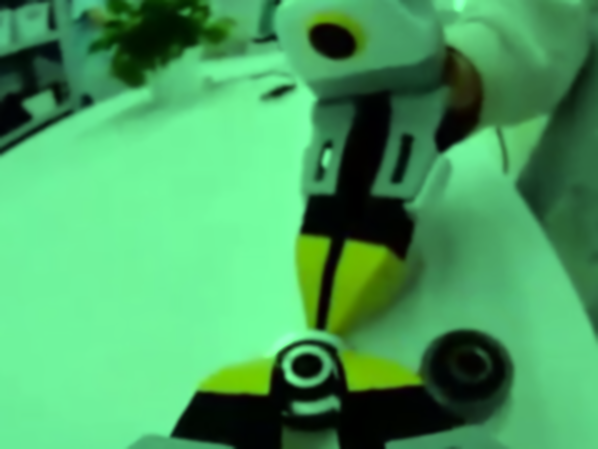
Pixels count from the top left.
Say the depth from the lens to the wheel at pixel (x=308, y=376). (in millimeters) 120 mm
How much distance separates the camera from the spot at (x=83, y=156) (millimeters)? 477 mm
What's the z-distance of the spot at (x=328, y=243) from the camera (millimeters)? 155 mm
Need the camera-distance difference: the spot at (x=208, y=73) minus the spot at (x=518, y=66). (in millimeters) 930 mm
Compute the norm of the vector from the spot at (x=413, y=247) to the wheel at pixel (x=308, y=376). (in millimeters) 121 mm
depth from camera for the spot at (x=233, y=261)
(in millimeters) 214 mm
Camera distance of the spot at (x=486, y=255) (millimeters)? 190 mm
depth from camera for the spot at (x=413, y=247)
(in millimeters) 207 mm
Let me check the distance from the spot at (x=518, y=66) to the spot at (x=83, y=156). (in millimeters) 611 mm
